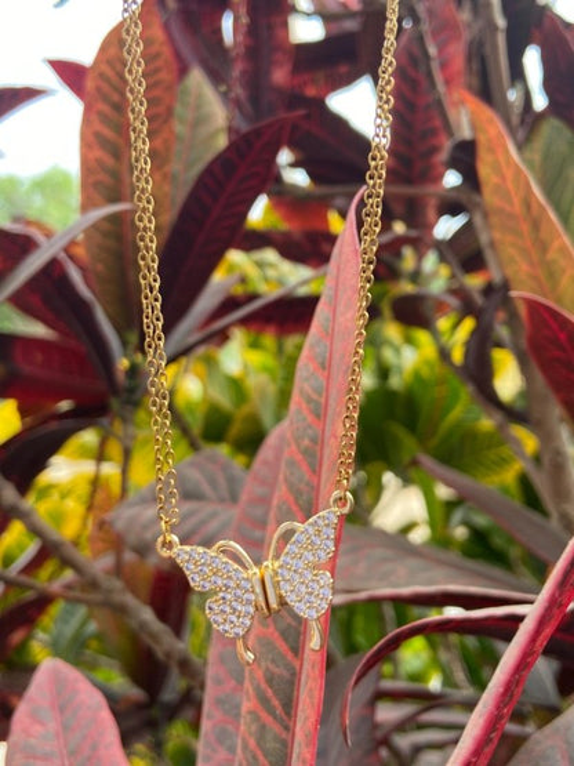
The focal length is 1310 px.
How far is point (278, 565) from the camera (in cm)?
19.4
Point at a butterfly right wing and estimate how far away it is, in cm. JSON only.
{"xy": [224, 585], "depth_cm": 19.7}
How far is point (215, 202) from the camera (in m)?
0.255
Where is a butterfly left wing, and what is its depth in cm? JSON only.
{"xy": [304, 565], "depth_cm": 19.1}
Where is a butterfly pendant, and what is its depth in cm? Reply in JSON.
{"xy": [266, 577], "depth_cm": 19.3}
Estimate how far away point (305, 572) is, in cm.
18.9
